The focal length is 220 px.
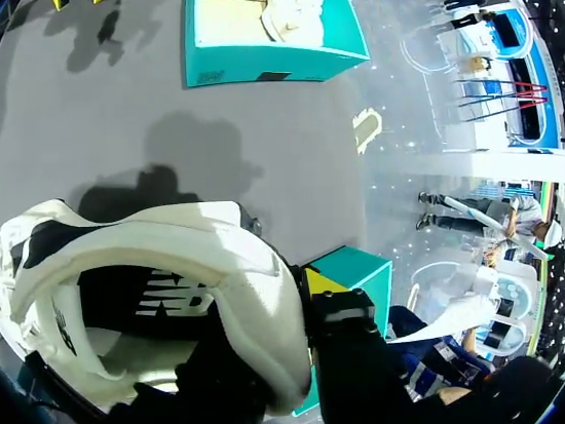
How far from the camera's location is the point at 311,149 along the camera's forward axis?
1.434 ft

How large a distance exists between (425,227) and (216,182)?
2.484 metres

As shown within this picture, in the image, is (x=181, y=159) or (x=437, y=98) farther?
(x=437, y=98)

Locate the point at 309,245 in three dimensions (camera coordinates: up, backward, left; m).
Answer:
(-0.075, -0.472, -0.059)

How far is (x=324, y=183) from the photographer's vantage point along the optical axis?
46.5 cm

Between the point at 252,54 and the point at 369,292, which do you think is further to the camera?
the point at 369,292

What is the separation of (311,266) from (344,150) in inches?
10.79

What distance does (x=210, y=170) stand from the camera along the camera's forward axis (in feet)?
1.162

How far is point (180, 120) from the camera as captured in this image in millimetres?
315

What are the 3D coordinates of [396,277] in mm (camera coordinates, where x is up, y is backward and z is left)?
(-704, -1969, -1162)

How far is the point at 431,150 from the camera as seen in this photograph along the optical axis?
79.65 inches

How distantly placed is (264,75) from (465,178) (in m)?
3.960

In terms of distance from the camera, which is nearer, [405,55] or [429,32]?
[405,55]

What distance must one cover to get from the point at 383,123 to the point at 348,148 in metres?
1.444

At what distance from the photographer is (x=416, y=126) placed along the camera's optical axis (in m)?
1.832

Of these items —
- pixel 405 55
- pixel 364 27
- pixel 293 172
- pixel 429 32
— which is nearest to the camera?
pixel 293 172

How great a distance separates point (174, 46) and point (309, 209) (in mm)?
431

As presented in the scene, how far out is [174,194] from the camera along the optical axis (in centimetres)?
33.2

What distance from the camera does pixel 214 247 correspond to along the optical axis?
0.274 feet

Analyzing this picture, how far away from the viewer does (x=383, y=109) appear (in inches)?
62.30

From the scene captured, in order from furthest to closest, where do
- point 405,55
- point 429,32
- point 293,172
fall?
point 429,32
point 405,55
point 293,172

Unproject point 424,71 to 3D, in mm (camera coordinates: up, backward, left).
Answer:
(1742, -1885, -1809)

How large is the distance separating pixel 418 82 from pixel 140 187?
9.045 ft
